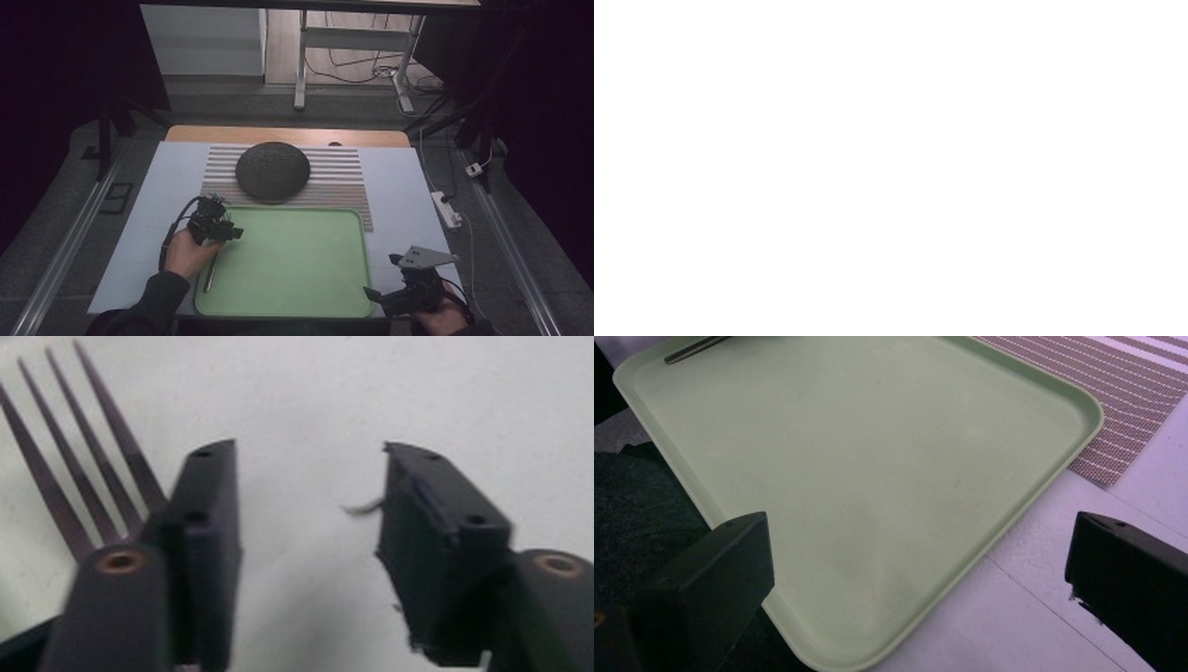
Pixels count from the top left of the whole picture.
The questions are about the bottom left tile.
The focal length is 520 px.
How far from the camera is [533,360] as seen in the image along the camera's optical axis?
154 millimetres

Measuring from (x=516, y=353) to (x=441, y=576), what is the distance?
99mm

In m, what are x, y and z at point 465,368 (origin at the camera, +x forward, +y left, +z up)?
(0.148, -0.047, 0.038)

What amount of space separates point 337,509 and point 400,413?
33mm

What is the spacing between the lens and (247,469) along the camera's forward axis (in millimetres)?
126

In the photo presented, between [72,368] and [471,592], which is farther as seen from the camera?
[72,368]

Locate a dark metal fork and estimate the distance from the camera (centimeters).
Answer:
(109, 531), 11.5 centimeters

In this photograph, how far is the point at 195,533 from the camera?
7.8cm

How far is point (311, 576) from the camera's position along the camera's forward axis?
0.125m

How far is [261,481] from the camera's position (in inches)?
4.98

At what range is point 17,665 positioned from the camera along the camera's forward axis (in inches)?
2.67

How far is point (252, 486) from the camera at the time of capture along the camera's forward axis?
0.412 feet

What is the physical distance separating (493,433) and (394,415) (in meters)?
0.030

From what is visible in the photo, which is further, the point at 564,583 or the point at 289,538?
the point at 289,538

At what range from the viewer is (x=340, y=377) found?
137 millimetres

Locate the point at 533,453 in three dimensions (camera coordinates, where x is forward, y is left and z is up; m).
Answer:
(0.148, -0.066, 0.014)

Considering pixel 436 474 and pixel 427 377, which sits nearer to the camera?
pixel 436 474

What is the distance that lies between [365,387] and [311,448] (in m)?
0.024
